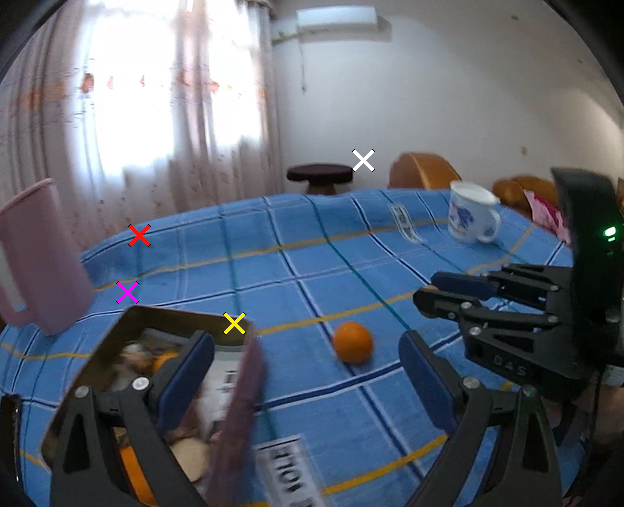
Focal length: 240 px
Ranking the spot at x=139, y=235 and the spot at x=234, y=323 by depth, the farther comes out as the spot at x=139, y=235.
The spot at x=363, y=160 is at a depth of 2245 millimetres.
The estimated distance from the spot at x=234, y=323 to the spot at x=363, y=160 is 2448 millimetres.
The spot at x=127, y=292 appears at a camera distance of 286 millimetres.
